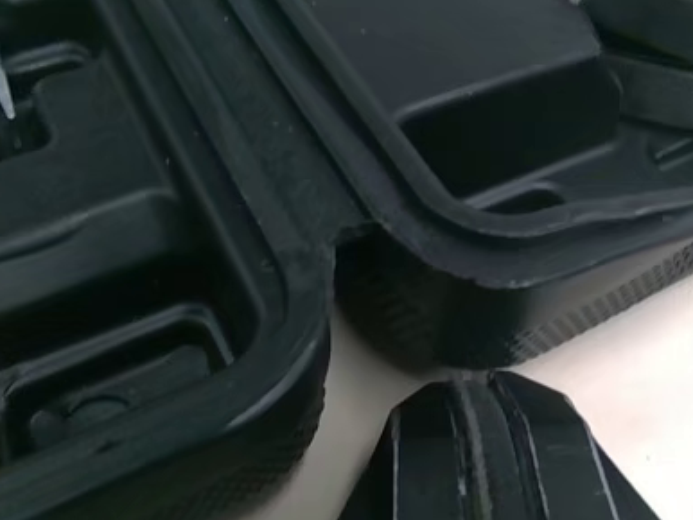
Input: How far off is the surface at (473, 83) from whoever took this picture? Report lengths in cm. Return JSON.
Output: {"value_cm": 9.9}
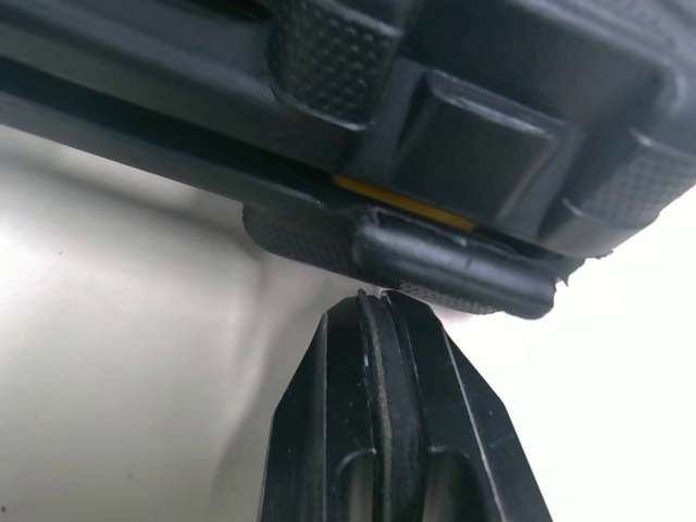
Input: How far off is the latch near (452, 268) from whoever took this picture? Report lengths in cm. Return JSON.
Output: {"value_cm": 6.4}
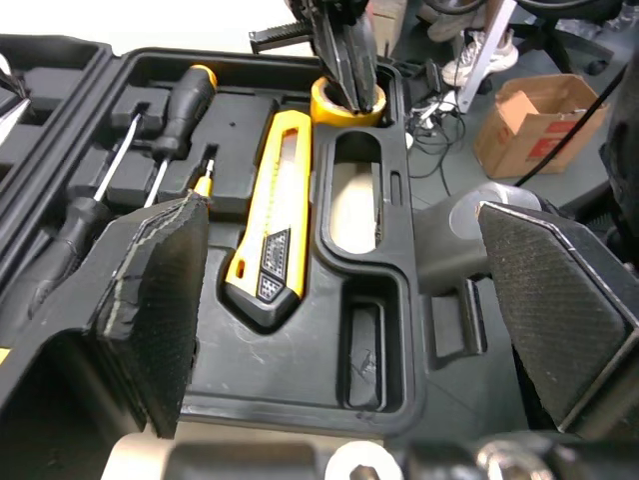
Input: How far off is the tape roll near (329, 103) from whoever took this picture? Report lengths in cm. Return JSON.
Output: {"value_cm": 24.5}
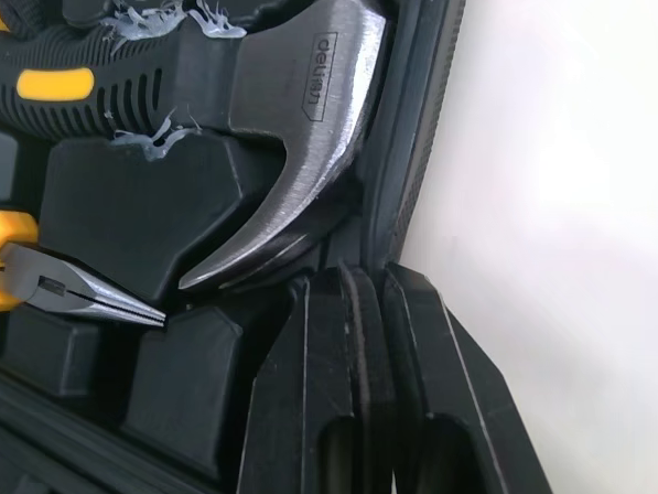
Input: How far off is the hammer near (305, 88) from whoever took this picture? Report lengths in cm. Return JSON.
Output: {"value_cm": 9.3}
